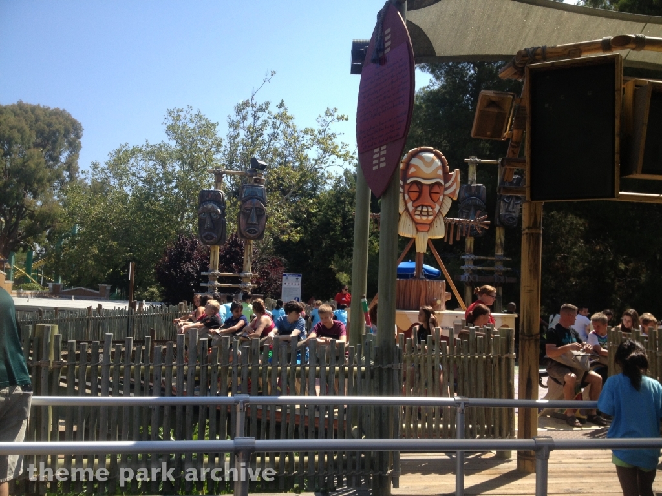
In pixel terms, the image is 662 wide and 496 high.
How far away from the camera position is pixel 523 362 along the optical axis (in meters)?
5.24

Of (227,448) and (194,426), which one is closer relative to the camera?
(227,448)

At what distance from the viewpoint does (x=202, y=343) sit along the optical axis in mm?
5508

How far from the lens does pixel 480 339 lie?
6.43m

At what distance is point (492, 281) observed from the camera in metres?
20.7

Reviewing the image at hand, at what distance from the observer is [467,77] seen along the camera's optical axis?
29516 mm

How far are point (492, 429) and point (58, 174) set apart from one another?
188 ft

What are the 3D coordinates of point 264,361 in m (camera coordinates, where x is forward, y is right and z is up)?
(5.52, -0.59, -0.99)

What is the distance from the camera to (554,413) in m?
7.97

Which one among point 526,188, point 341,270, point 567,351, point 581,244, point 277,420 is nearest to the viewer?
point 526,188

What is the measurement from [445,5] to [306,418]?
3.90m

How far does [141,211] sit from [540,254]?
102 ft

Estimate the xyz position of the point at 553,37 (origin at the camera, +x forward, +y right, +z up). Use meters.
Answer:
(5.84, 2.06, 1.96)

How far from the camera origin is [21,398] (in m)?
3.73

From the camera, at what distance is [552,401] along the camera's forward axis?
156 inches

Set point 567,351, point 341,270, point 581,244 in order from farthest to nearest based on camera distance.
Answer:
point 341,270
point 581,244
point 567,351

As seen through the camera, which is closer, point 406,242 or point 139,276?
point 406,242

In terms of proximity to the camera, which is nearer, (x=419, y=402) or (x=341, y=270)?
(x=419, y=402)

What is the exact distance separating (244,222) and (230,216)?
1356 cm

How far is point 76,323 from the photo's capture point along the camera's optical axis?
1486 centimetres

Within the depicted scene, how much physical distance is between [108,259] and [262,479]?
33259 mm

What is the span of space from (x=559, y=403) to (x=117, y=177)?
42786 millimetres

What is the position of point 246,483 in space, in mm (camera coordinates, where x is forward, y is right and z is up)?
(2645, -354, -990)
